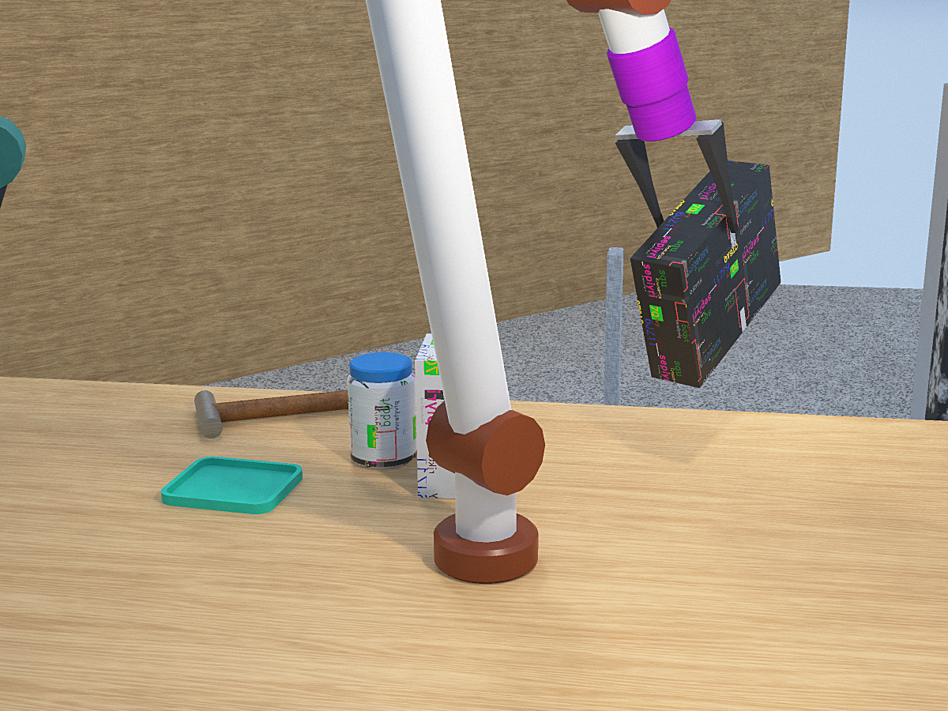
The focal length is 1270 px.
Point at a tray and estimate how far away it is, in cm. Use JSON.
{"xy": [232, 485], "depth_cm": 143.1}
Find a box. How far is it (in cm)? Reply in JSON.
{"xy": [706, 275], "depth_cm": 129.5}
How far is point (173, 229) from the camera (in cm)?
439.3
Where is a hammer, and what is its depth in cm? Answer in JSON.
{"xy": [262, 408], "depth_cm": 163.1}
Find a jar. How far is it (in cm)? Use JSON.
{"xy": [381, 411], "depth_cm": 145.0}
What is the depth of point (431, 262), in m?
1.112
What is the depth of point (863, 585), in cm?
119.9
